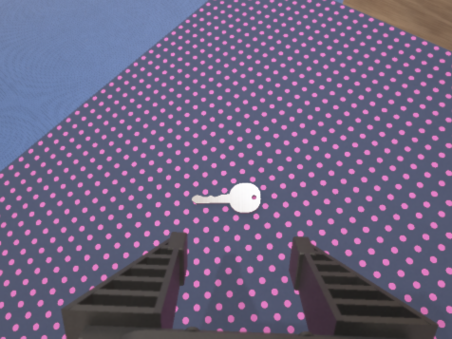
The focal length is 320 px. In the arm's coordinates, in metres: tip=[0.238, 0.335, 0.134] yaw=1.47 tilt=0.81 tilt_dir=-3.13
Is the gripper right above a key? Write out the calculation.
Key: pixel (235, 198)
Where the gripper would land if lowered straight down: (243, 269)
Offset right in the picture ≈ -0.006 m
Offset up in the picture ≈ 0.050 m
Picture right, in the arm's axes = (cos(yaw), sin(yaw)) = (cos(1.47), sin(1.47)) = (0.101, 0.995)
Picture up, in the arm's axes = (-sin(yaw), cos(yaw)) = (-0.995, 0.101)
Move = offset right × picture right + offset up × picture up = -0.006 × (0.101, 0.995) + 0.050 × (-0.995, 0.101) = (-0.050, -0.001) m
Target = tip + move = (0.238, 0.335) + (-0.050, -0.001) = (0.188, 0.334) m
Length of the move = √((-0.050)² + (-0.001)²) = 0.050 m
Lined up (within 0.02 m)? 0.050 ≥ 0.02, so no
